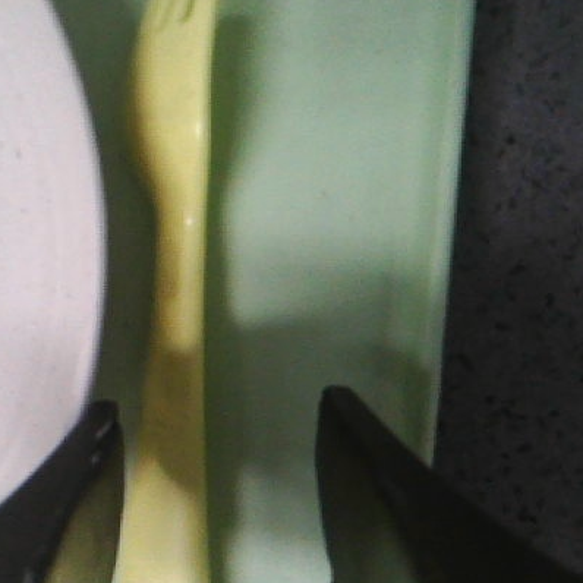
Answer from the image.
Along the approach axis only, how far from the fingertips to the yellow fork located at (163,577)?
1.1 centimetres

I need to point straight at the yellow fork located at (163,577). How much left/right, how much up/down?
1.3 centimetres left, then 3.7 centimetres down

